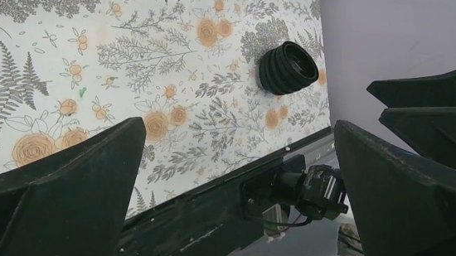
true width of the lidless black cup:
11.3 centimetres
